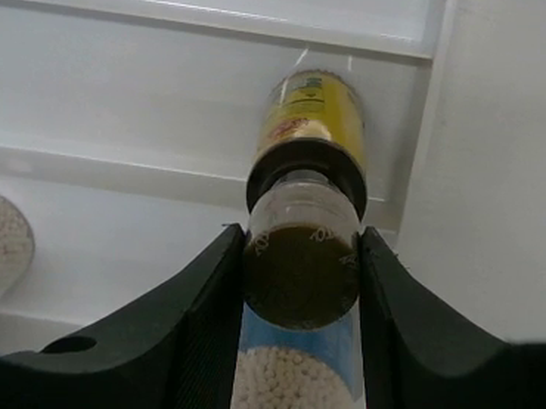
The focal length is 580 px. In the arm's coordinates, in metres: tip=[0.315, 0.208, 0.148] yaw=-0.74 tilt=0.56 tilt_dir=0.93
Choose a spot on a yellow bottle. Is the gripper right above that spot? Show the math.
Yellow bottle: pixel (315, 126)
Spot straight below the gripper: (303, 240)
Gap right in the picture ≈ -0.001 m
Gap up in the picture ≈ 0.019 m
Picture right, in the arm's axes = (cos(yaw), sin(yaw)) = (cos(-0.74), sin(-0.74)) = (0.738, -0.674)
Picture up, in the arm's axes = (-sin(yaw), cos(yaw)) = (0.674, 0.738)
Move = gap right × picture right + gap up × picture up = -0.001 × (0.738, -0.674) + 0.019 × (0.674, 0.738) = (0.012, 0.015) m
Target = tip + move = (0.315, 0.208) + (0.012, 0.015) = (0.327, 0.223) m
Distance to move = √(0.012² + 0.015²) = 0.019 m
Lined up (within 0.02 m)? 0.019 < 0.02, so yes
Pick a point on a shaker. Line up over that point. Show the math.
Shaker: pixel (291, 405)
Spot straight below the gripper: (303, 240)
Gap right in the picture ≈ -0.007 m
Gap up in the picture ≈ -0.068 m
Picture right, in the arm's axes = (cos(yaw), sin(yaw)) = (cos(-0.74), sin(-0.74)) = (0.738, -0.674)
Picture up, in the arm's axes = (-sin(yaw), cos(yaw)) = (0.674, 0.738)
Move = gap right × picture right + gap up × picture up = -0.007 × (0.738, -0.674) + (-0.068) × (0.674, 0.738) = (-0.051, -0.045) m
Target = tip + move = (0.315, 0.208) + (-0.051, -0.045) = (0.264, 0.163) m
Distance to move = √((-0.051)² + (-0.045)²) = 0.068 m
Already lined up (within 0.02 m)? 0.068 ≥ 0.02, so no
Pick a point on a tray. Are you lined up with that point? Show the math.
Tray: pixel (78, 78)
Spot straight below the gripper: (303, 240)
Gap right in the picture ≈ -0.119 m
Gap up in the picture ≈ 0.017 m
Picture right, in the arm's axes = (cos(yaw), sin(yaw)) = (cos(-0.74), sin(-0.74)) = (0.738, -0.674)
Picture up, in the arm's axes = (-sin(yaw), cos(yaw)) = (0.674, 0.738)
Move = gap right × picture right + gap up × picture up = -0.119 × (0.738, -0.674) + 0.017 × (0.674, 0.738) = (-0.076, 0.093) m
Target = tip + move = (0.315, 0.208) + (-0.076, 0.093) = (0.239, 0.301) m
Distance to move = √((-0.076)² + 0.093²) = 0.120 m
Lined up (within 0.02 m)? 0.120 ≥ 0.02, so no
